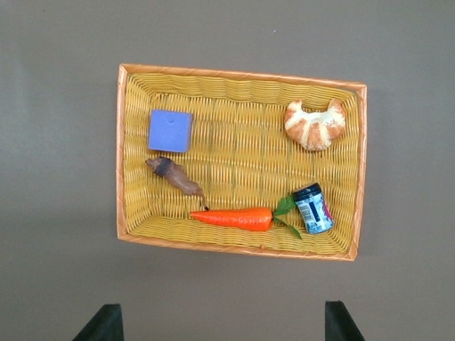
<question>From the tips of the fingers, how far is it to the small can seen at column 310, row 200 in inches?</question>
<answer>The gap between the jaw tips and the small can seen at column 310, row 200 is about 16.4 in.</answer>
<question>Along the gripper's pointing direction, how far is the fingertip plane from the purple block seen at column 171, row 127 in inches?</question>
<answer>To be level with the purple block seen at column 171, row 127, the gripper must still advance 15.4 in.</answer>
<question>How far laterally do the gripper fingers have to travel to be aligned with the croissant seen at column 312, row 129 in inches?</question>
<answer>The left-right offset of the croissant seen at column 312, row 129 with respect to the end effector is 4.6 in to the right.</answer>
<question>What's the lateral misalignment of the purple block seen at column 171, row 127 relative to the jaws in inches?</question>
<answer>The off-center distance of the purple block seen at column 171, row 127 from the gripper centerline is 4.1 in to the left.</answer>
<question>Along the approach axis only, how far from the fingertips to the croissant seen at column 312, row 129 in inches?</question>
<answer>Moving straight along its axis, the tool tip reaches the level of the croissant seen at column 312, row 129 after 15.8 in.</answer>
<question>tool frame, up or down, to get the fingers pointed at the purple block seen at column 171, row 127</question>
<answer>In gripper coordinates, pointing straight at the purple block seen at column 171, row 127 requires the gripper to move up.</answer>
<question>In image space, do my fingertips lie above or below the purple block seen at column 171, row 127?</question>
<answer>In the picture, the fingertips are below the purple block seen at column 171, row 127.</answer>
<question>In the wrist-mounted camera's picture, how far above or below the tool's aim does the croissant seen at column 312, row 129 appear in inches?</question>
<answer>The gripper-frame vertical offset from the gripper line to the croissant seen at column 312, row 129 comes out to 3.9 in up.</answer>
